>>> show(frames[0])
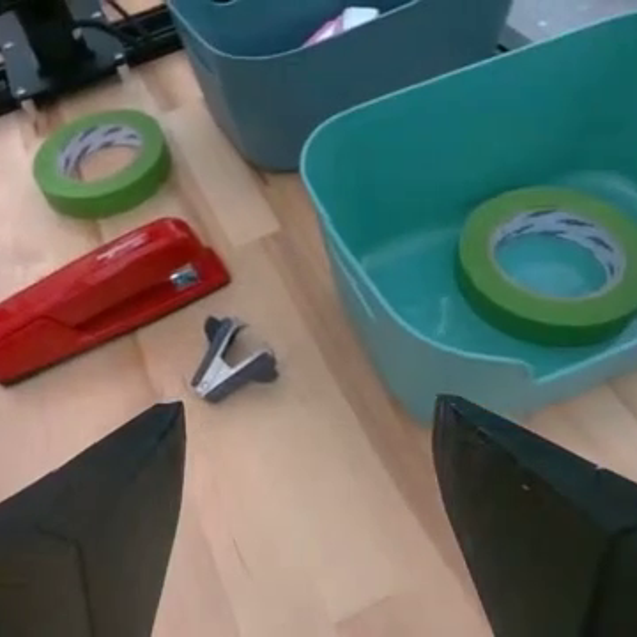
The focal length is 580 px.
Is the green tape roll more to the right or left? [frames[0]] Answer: right
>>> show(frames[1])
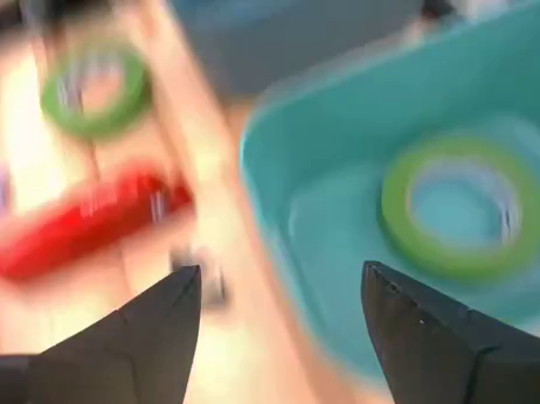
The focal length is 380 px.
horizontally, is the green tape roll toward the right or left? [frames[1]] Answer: right
